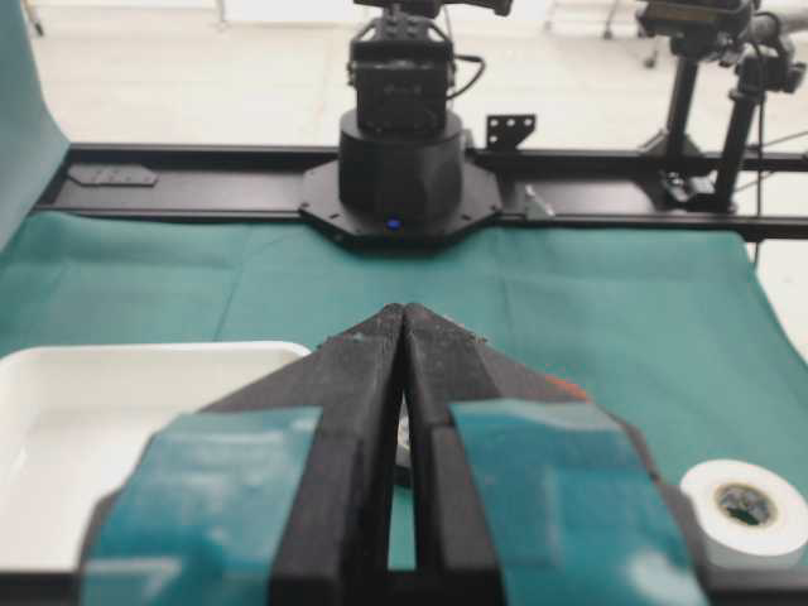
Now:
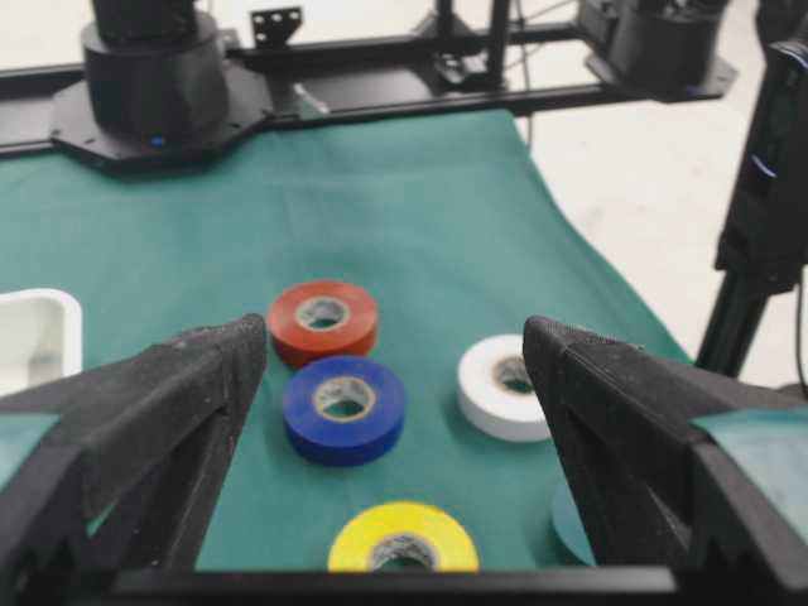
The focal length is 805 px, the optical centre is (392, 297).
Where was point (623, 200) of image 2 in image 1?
out of view
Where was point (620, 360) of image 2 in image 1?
on the gripper
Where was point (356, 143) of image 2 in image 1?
[578, 247]
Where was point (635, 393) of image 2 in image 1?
on the gripper
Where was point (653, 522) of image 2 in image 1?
on the gripper
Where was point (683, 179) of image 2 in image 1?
out of view
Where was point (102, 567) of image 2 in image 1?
on the gripper
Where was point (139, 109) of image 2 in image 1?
[382, 192]
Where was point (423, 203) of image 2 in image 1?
[643, 314]
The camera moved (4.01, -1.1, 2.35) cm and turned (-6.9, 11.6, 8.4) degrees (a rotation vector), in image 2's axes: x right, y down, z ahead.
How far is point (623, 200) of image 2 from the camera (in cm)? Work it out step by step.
Same point in image 1: out of view, so can't triangulate
Depth ≈ 224.4 cm
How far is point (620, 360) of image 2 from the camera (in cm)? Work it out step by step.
Same point in image 1: it moves with the camera, so can't triangulate
Depth ≈ 12.7 cm
